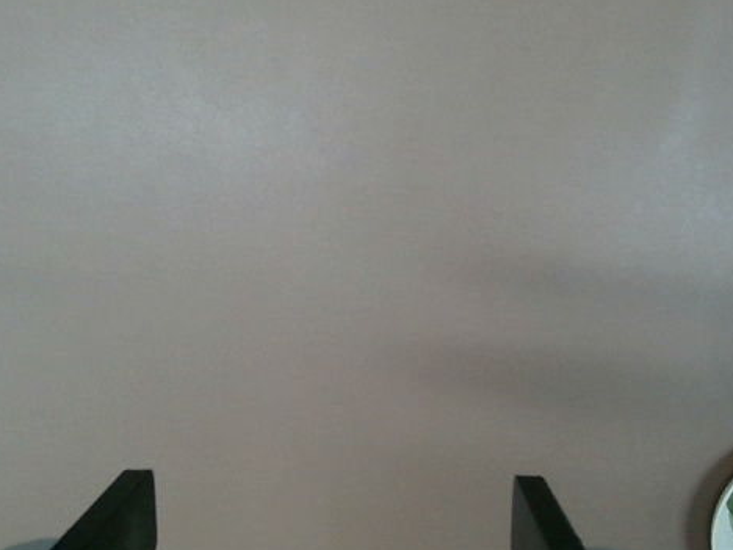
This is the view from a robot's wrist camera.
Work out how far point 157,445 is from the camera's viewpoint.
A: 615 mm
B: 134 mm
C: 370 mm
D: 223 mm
A

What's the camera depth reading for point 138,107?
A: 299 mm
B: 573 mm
B

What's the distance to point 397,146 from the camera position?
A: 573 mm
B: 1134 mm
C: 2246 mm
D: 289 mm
A

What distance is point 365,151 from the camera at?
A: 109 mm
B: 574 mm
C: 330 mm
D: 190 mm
B

